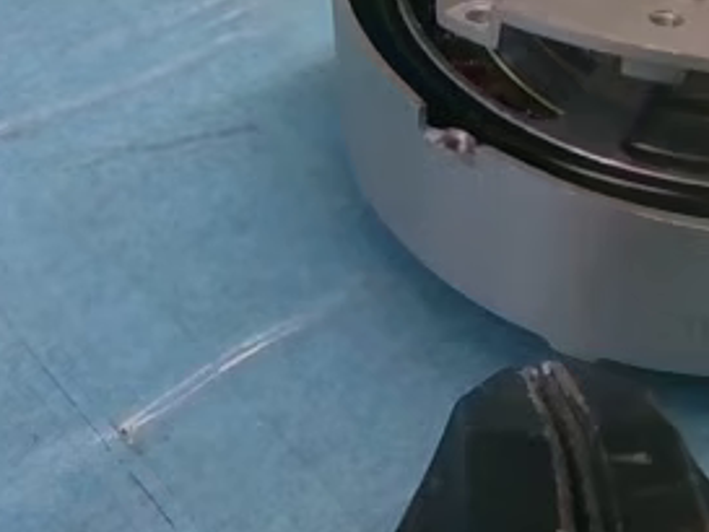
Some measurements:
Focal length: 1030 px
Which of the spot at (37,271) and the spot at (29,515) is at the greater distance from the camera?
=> the spot at (37,271)
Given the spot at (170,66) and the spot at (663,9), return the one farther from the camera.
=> the spot at (170,66)
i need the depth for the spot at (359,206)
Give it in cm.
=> 14.3 centimetres
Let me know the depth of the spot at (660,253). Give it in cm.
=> 10.2 centimetres
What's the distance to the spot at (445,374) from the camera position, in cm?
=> 12.2 centimetres
